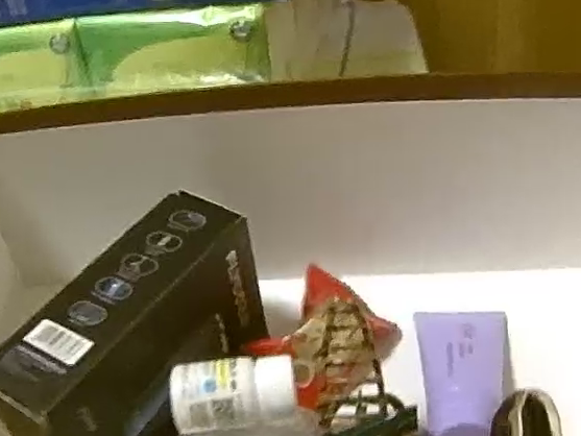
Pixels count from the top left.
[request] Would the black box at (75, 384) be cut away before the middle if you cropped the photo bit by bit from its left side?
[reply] yes
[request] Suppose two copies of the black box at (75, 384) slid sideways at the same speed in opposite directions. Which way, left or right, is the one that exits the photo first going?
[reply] left
